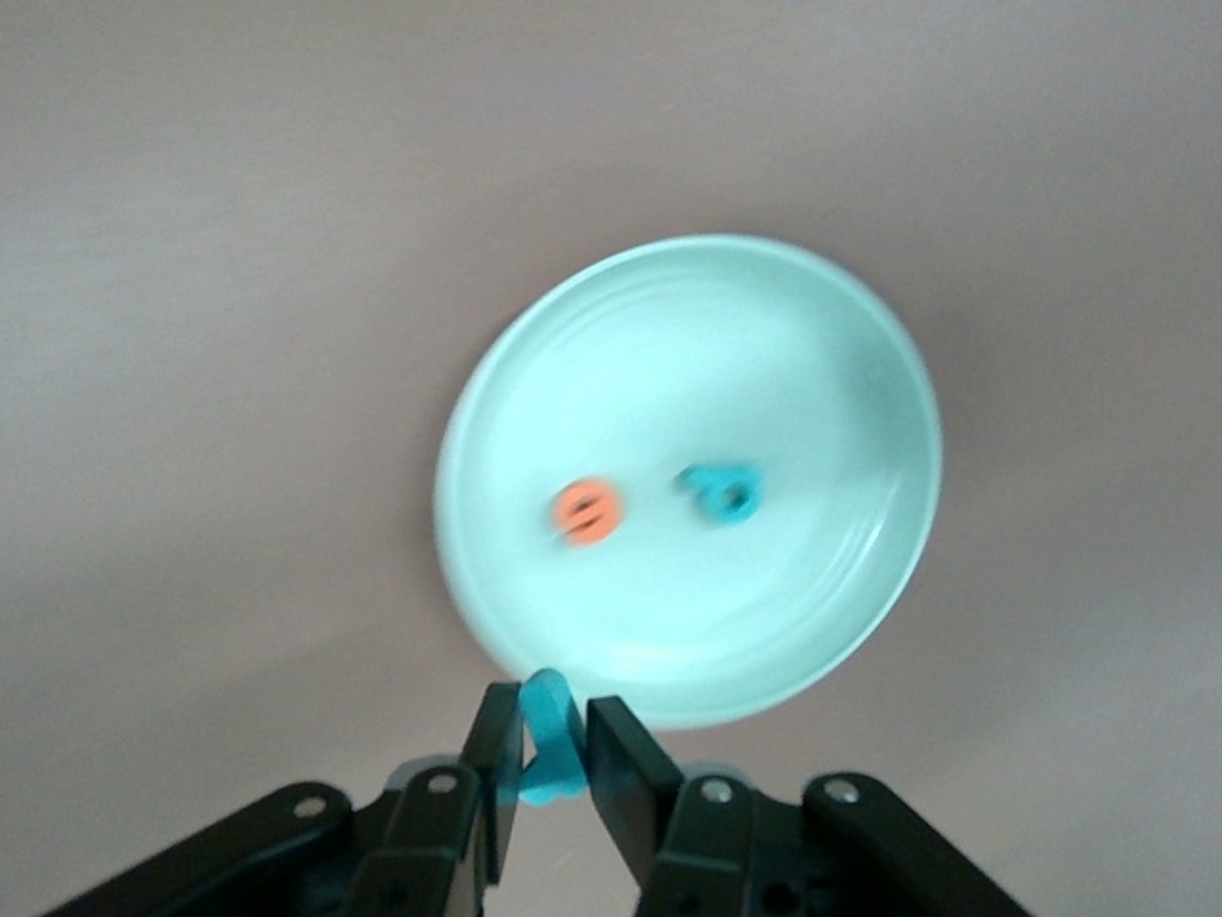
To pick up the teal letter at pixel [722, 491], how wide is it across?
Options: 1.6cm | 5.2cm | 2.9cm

2.9cm

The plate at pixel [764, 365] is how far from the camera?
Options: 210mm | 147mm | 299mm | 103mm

299mm

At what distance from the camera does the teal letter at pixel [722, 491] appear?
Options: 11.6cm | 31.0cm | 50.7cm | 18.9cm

31.0cm

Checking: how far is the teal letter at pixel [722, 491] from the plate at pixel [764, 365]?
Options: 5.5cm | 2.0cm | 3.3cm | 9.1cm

5.5cm

